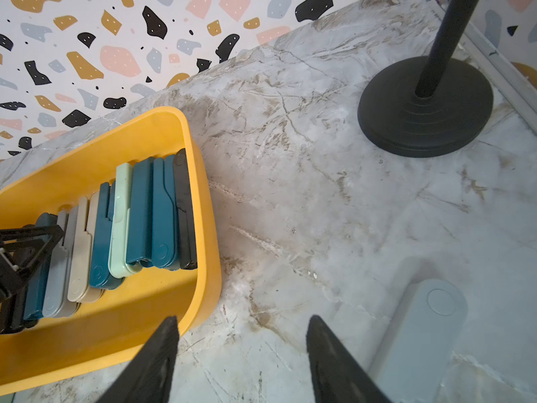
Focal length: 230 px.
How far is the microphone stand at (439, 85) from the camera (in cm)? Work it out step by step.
Real size ≈ 10.1 cm
Opposite edges: (412, 57), (482, 129)
Apparent size = sqrt((482 - 412)^2 + (129 - 57)^2) = 100 px
Depth = focal length * real size / apparent size = 230 * 10.1 / 100 = 23.2 cm
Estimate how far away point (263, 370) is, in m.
0.206
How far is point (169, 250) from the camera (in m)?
0.248
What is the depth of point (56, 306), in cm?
27.2
